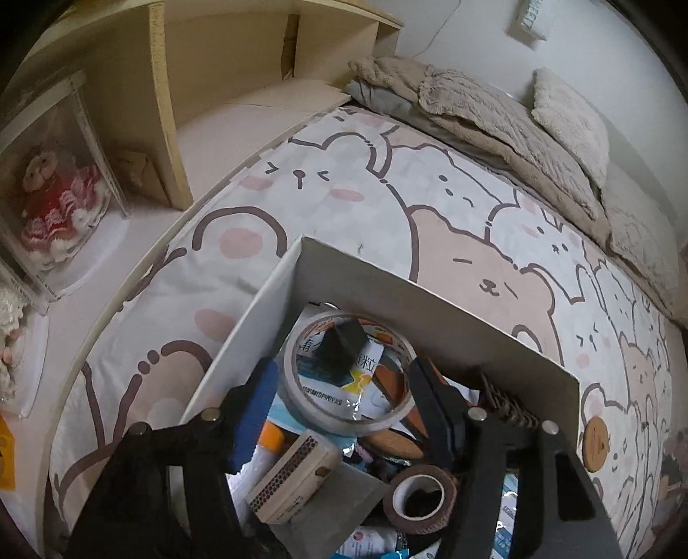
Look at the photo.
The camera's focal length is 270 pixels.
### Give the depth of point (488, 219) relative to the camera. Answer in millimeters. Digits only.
430

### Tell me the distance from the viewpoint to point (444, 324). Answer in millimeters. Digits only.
168

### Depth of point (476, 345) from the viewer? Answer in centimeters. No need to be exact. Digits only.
17

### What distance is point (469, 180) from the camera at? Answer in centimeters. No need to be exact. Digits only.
49

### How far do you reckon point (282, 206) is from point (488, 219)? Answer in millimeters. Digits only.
372

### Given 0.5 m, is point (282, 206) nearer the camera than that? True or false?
true

